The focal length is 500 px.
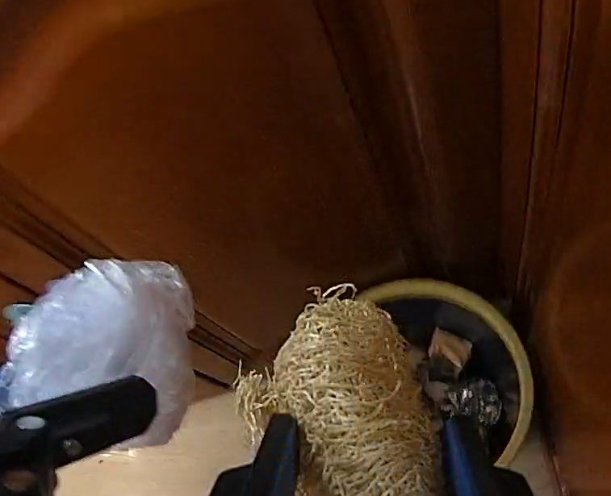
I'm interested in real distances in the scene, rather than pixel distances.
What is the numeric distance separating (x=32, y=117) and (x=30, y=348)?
178 mm

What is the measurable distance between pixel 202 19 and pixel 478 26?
0.152m

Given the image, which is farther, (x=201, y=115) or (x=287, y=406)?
(x=201, y=115)

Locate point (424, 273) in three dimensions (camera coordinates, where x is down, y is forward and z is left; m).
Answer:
(0.027, 0.534, -0.131)

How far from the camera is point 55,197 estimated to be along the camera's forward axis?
30.5 centimetres

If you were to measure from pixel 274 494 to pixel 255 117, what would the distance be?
24.1 centimetres

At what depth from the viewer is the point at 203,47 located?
9.45 inches

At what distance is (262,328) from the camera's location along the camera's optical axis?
569 millimetres

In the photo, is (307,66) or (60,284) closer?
(60,284)

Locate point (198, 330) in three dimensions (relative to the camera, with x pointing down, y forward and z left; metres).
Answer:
(0.089, 0.534, 0.119)

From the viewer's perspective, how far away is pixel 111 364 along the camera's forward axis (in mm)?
125

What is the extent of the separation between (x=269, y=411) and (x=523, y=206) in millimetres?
301

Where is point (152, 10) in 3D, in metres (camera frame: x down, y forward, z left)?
(-0.115, 0.211, 0.076)

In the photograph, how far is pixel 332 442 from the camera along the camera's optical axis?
0.108 meters

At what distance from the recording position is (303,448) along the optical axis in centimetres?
11.2

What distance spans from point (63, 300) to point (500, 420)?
566mm

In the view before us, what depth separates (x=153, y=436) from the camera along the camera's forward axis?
5.27 inches

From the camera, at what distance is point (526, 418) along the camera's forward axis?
407 millimetres

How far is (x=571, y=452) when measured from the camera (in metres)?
0.392

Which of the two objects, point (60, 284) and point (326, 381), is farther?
point (60, 284)

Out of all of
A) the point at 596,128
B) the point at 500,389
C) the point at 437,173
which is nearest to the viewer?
the point at 596,128

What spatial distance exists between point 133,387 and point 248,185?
24.0 cm

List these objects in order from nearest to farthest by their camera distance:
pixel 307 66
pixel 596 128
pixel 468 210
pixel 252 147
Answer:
1. pixel 596 128
2. pixel 307 66
3. pixel 252 147
4. pixel 468 210
